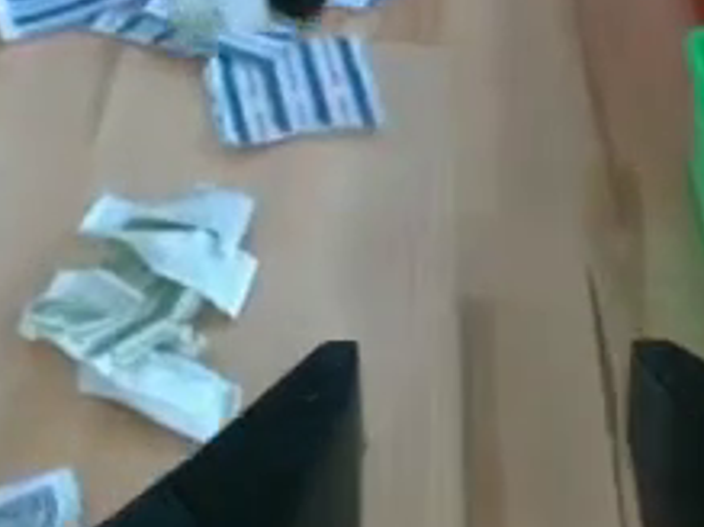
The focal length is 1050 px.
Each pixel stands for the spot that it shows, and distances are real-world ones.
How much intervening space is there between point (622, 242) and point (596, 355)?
49mm

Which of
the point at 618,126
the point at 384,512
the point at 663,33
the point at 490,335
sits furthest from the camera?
the point at 663,33

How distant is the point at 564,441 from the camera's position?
1.010 feet

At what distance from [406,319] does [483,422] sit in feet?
0.143

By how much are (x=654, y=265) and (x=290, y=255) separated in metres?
0.122

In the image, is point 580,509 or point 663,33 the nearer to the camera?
point 580,509

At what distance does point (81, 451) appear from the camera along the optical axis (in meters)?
0.306

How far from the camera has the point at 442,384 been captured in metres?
0.320

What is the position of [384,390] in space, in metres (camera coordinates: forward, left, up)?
(0.319, -0.011, -0.038)

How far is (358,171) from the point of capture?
377 millimetres

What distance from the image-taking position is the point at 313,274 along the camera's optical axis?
1.140 feet

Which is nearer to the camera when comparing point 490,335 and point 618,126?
point 490,335

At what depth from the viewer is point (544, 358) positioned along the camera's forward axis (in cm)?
32.6

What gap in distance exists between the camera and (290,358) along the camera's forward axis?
0.326 m

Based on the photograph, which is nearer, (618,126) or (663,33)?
(618,126)

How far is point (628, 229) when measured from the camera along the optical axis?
0.360 metres

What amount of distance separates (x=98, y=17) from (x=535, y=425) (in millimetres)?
246

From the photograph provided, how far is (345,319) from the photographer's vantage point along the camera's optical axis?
336mm

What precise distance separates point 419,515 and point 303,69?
7.47 inches

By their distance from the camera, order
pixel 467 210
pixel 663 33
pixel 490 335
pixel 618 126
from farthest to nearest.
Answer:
1. pixel 663 33
2. pixel 618 126
3. pixel 467 210
4. pixel 490 335

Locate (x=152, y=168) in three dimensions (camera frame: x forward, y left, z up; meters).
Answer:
(0.378, 0.070, 0.034)

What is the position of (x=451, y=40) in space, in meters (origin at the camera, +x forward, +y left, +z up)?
(0.424, -0.042, 0.091)

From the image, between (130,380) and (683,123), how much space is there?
0.226 m
